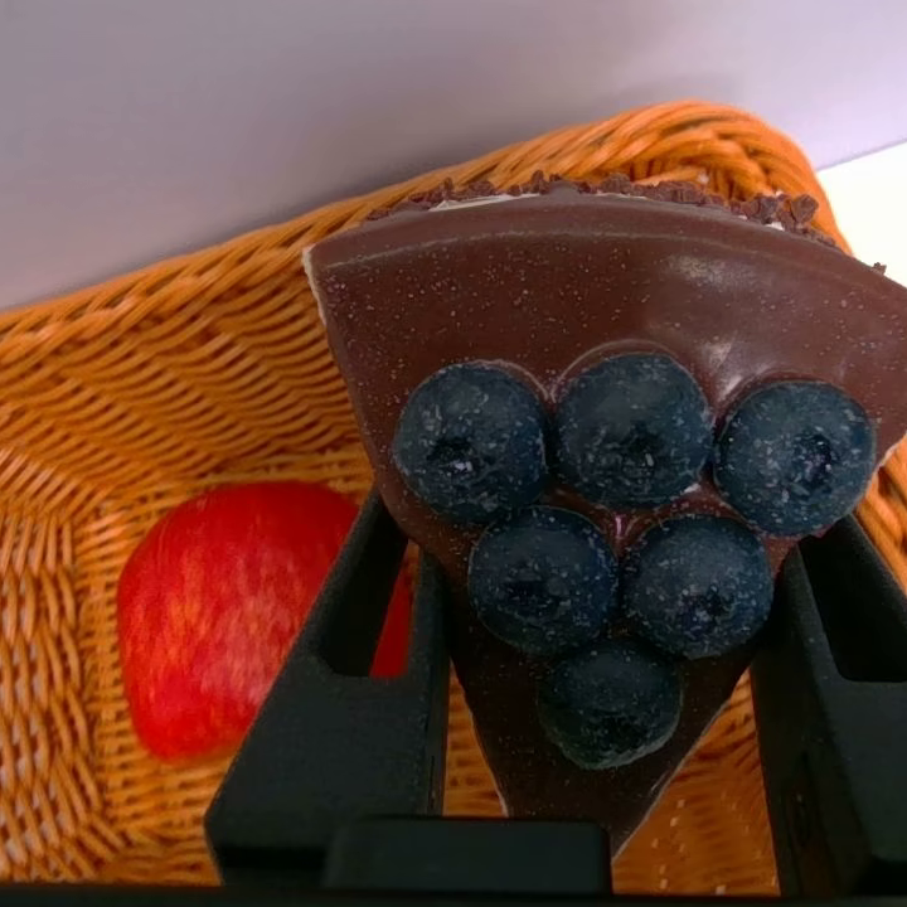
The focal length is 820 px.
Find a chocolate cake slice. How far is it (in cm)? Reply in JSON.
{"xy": [645, 376], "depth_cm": 7.6}
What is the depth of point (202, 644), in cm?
18.9
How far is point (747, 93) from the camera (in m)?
0.217
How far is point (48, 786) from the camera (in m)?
0.265
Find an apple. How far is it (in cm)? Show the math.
Location: (226, 568)
Edges: (140, 738), (271, 483)
Apparent span = √((271 − 140)² + (738 − 483)²) = 287 px
True span ≈ 6.9 cm
Depth = focal length × true span ÷ apparent span = 820 × 6.9 ÷ 287 = 19.7 cm
